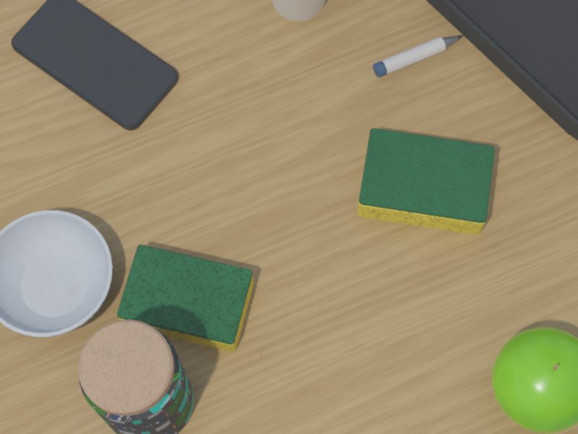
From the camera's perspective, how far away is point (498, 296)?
1001mm

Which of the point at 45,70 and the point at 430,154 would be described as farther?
the point at 45,70

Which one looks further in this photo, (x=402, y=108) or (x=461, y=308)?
(x=402, y=108)

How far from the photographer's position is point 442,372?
3.214 ft

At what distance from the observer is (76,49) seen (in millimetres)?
1080

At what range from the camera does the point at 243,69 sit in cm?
107.9

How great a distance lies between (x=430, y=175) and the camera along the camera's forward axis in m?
1.000

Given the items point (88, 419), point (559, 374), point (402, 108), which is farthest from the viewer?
point (402, 108)

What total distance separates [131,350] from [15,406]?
17.8cm

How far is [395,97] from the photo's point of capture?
3.499 feet

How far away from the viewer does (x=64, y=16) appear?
3.581 ft

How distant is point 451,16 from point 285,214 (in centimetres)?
24.2

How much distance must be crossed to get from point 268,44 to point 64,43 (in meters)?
0.187

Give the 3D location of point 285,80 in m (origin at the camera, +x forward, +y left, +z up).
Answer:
(1.074, 0.004, 0.124)

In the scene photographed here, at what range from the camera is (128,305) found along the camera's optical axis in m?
0.970

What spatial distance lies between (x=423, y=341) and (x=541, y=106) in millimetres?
243

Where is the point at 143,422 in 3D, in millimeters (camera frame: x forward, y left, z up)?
(867, 107, -151)
